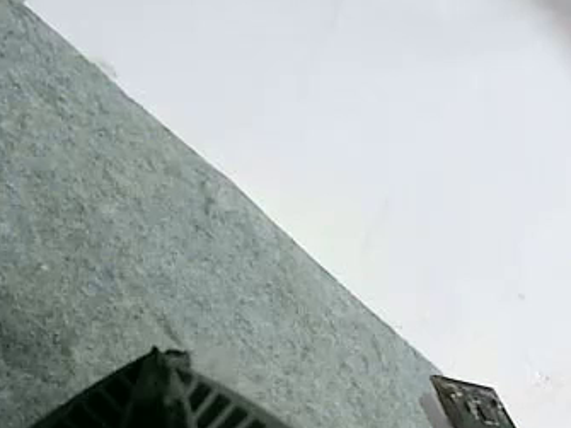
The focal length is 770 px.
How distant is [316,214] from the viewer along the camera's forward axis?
0.52 m

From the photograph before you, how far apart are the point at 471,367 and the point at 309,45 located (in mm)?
289

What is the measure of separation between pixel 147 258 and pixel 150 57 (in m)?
0.14

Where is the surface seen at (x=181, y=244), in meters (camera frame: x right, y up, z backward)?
(-0.054, -0.016, -0.399)

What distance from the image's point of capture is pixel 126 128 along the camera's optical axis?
431 millimetres

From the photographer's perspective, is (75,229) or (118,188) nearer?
(75,229)

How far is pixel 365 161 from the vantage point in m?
0.50

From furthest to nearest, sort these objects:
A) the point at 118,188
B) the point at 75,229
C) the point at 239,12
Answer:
the point at 239,12
the point at 118,188
the point at 75,229

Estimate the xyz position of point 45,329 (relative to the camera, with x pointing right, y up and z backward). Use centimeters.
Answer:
(-9.0, -4.3, -27.8)

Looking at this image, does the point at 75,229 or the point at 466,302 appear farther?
the point at 466,302

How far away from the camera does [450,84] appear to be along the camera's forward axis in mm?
475

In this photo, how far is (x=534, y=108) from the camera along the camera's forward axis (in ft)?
1.60

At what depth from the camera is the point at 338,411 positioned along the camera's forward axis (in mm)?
426

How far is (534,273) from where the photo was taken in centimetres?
55.6

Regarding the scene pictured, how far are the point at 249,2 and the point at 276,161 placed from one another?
0.333ft

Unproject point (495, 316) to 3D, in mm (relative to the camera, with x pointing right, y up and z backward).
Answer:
(151, -75, -575)

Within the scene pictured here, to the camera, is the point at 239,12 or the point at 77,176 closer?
the point at 77,176

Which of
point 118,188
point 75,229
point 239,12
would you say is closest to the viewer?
point 75,229

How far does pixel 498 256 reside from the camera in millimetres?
546

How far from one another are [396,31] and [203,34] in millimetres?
109

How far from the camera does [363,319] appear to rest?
0.54 meters

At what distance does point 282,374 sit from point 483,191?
0.652 ft

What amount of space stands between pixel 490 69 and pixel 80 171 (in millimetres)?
249
